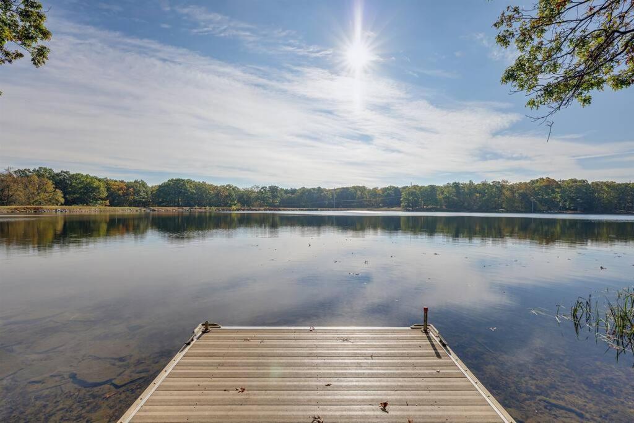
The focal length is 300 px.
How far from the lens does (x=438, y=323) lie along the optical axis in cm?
1398

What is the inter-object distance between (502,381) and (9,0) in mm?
25994

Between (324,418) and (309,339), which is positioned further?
(309,339)

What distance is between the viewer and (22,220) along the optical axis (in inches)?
2908

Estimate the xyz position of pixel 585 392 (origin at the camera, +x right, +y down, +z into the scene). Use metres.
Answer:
(8.01, 5.40, 8.97)

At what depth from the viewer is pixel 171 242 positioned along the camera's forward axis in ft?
135

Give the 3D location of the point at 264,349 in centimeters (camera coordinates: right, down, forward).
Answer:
(-166, 433, 942)

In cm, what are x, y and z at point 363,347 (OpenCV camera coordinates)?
(148, 437, 963)

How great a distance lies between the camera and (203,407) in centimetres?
655

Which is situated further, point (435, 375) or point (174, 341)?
point (174, 341)

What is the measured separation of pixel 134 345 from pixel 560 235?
65248mm

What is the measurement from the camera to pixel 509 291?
19.5 metres

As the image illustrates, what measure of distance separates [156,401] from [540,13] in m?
18.4

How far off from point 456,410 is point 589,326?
491 inches

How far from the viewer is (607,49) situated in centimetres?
1170

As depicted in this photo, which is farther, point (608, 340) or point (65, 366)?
point (608, 340)

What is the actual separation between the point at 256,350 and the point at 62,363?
6732mm

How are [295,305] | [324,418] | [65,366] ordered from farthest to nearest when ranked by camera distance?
[295,305], [65,366], [324,418]

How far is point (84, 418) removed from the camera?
744cm

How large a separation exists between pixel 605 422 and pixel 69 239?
5353 cm

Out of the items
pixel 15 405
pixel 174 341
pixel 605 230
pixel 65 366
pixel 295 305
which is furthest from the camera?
pixel 605 230

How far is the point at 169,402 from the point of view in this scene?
6.70 m

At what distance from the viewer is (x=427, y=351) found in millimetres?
9391
